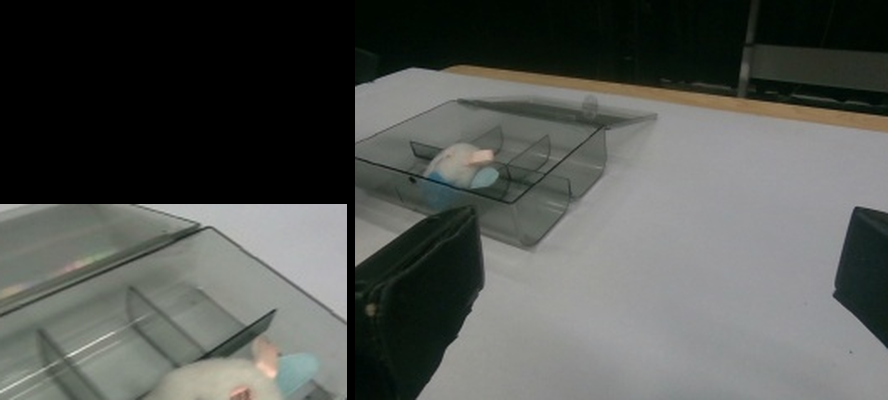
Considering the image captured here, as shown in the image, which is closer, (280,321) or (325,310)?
(325,310)

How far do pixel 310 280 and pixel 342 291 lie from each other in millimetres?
24

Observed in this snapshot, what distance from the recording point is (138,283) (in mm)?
236

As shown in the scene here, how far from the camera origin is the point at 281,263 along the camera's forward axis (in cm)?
32.6

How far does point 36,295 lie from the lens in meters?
0.183

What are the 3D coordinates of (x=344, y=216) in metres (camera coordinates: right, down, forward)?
(0.157, -0.078, 0.407)

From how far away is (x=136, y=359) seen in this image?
22.1 centimetres

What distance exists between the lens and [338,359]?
222mm

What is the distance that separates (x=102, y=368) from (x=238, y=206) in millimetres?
226

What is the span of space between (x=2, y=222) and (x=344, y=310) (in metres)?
0.248

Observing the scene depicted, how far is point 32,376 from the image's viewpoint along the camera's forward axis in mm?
198

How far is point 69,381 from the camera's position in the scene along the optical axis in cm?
19.5

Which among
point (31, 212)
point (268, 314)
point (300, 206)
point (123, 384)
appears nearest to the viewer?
point (123, 384)

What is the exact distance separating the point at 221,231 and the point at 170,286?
101mm

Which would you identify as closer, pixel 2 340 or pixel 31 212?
pixel 2 340

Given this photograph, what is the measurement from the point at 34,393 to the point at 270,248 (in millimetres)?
223

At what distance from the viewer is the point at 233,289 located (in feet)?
0.842

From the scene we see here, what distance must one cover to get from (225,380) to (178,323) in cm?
8.8

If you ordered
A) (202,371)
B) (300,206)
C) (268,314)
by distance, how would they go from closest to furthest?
(202,371)
(268,314)
(300,206)

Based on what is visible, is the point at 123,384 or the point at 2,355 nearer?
the point at 2,355

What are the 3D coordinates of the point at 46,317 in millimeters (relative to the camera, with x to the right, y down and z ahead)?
(-62, 8, 194)

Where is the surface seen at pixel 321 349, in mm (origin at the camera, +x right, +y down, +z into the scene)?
(79, 26, 227)

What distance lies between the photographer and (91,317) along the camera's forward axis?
0.220 metres
